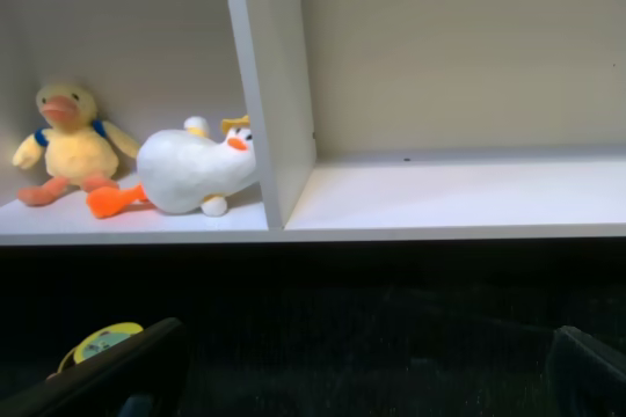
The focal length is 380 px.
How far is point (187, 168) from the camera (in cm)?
32.3
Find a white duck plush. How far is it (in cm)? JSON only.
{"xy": [190, 168], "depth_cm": 32.3}
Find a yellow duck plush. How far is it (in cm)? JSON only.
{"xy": [58, 138], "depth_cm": 39.6}
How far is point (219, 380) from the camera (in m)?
0.285
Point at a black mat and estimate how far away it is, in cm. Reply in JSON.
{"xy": [383, 307], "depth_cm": 33.8}
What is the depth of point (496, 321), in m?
0.317
